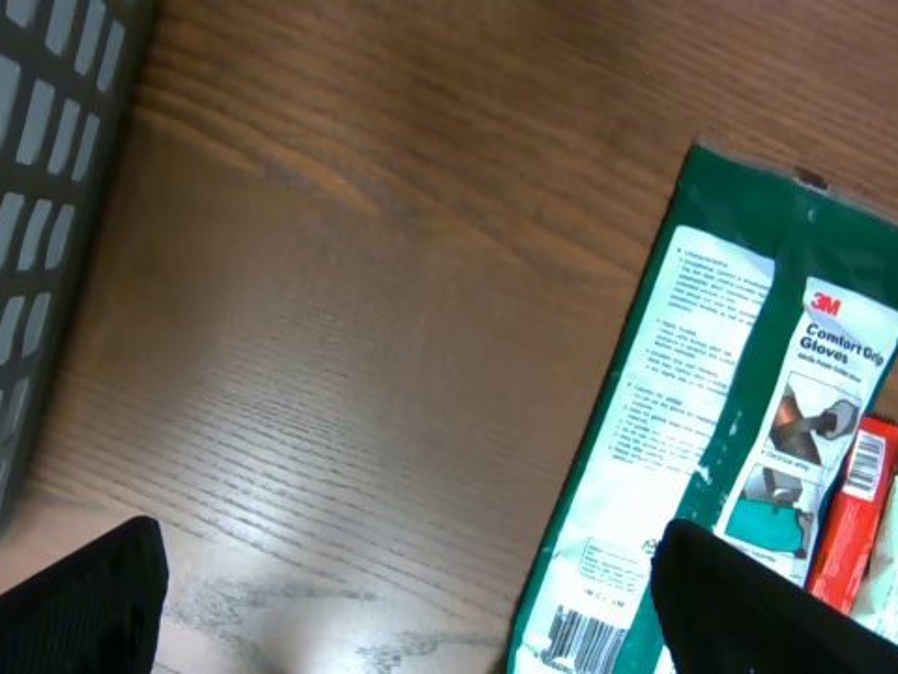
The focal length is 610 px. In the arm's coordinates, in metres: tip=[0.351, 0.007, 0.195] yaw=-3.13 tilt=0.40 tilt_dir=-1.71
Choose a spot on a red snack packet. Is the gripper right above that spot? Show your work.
Red snack packet: at (859, 502)
Where the gripper would land: (377, 379)
Error right in the image ~ 0.242 m
Error up in the image ~ -0.060 m
Image right, in the arm's axes = (cos(yaw), sin(yaw)) = (cos(-3.13), sin(-3.13)) = (-1.000, -0.012)
Image up, in the arm's axes = (-sin(yaw), cos(yaw)) = (0.012, -1.000)
Move = error right * image right + error up * image up = 0.242 * (-1.000, -0.012) + (-0.060) * (0.012, -1.000) = (-0.243, 0.057) m
Target = tip + move = (0.351, 0.007) + (-0.243, 0.057) = (0.108, 0.064) m
Length of the move = sqrt((-0.243)**2 + 0.057**2) = 0.250 m
Lined up (within 0.02 m)? 0.250 >= 0.02, so no
